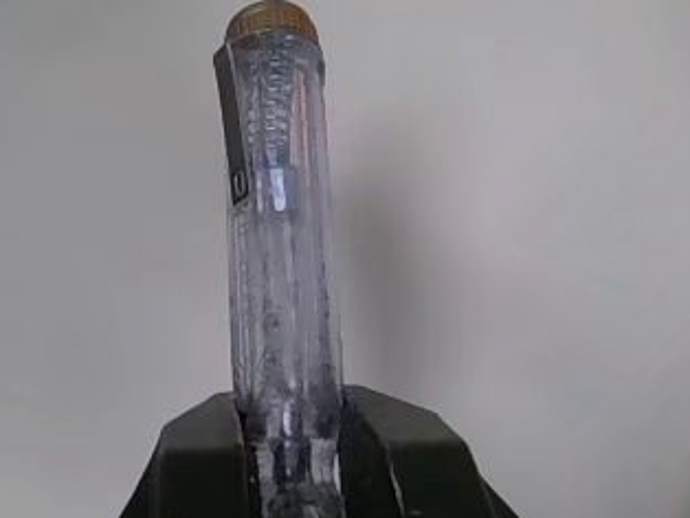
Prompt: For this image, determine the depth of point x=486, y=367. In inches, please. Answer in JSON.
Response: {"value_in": 6}

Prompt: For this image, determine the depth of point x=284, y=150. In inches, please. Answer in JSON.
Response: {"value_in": 4}

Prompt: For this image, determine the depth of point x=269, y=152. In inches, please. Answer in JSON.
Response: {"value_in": 4}

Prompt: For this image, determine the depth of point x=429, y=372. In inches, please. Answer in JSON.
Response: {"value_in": 6}

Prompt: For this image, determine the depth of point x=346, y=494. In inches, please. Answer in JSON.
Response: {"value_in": 3}

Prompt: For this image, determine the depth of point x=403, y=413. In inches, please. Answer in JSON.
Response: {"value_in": 3}

